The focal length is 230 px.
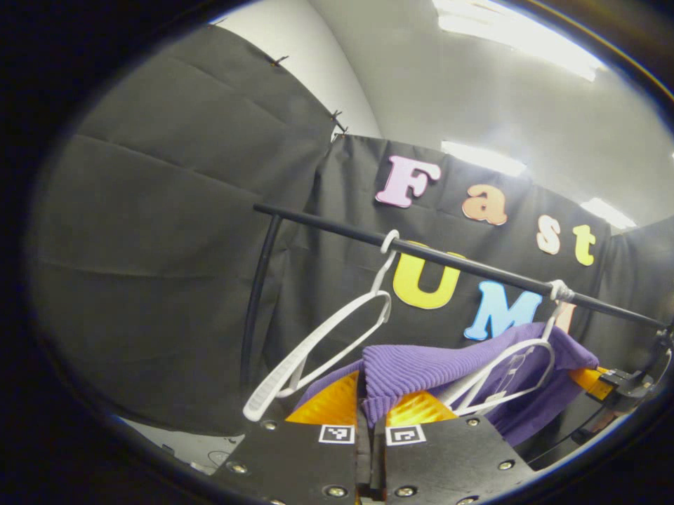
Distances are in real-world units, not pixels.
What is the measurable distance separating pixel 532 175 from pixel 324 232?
3236 mm

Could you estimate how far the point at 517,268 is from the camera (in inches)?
31.09

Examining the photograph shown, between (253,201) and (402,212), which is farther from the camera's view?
(402,212)

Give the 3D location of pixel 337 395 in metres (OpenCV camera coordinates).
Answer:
(-0.003, 0.086, 0.096)

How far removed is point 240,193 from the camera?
30.80 inches

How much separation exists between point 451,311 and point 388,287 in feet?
1.000

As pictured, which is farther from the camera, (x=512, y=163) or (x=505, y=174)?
(x=512, y=163)

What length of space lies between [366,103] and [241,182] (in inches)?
82.53

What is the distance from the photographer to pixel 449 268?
0.896 meters

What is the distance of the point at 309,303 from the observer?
94.7 cm

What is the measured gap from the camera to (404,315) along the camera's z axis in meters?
0.887

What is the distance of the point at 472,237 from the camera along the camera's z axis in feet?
2.947

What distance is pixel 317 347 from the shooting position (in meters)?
0.886

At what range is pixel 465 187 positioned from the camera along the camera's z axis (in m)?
0.959

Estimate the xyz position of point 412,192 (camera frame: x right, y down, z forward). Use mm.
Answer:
(365, -340, 1024)

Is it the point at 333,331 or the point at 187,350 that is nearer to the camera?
the point at 187,350

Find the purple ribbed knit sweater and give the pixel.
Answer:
(420, 372)

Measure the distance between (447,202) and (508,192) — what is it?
1.229 feet

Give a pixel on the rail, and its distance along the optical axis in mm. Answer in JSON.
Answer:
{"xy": [449, 263], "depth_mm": 251}
